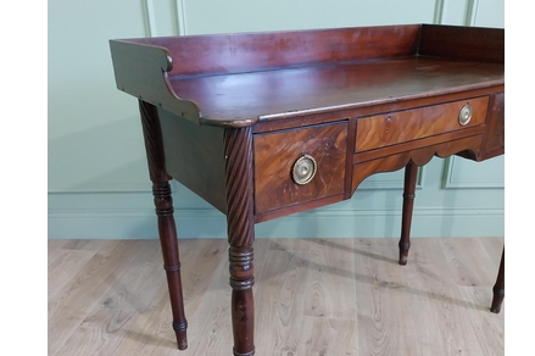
[request] How far away from the viewer does the drawer at pixel (418, 123) sit?
A) 178 centimeters
B) 311 centimeters
C) 101 centimeters
D) 58 centimeters
[reply] A)
